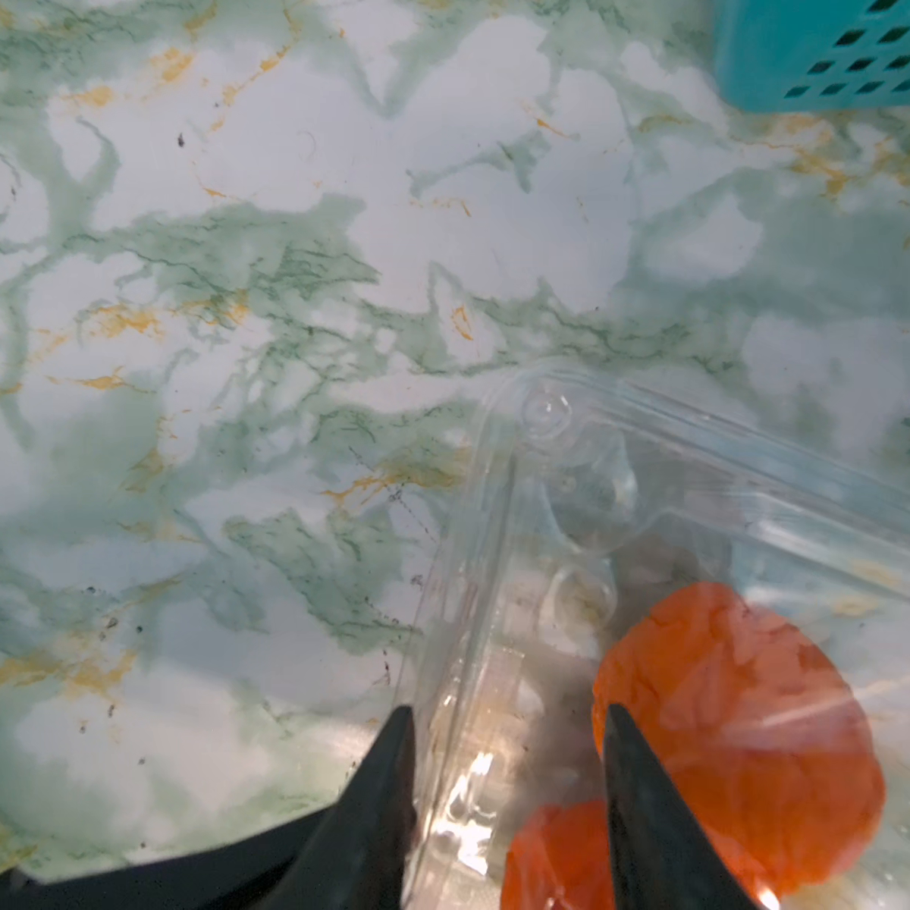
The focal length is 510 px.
The sideways correction needed to align the end effector with the container located at (625, 497) is 45 mm to the right.
The forward offset of the container located at (625, 497) from the gripper's fingertips along the gripper's pointing direction is 90 mm.
From the current fingertip position, the teal basket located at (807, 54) is reached by moving 84 mm to the right, 115 mm up and 105 mm forward.
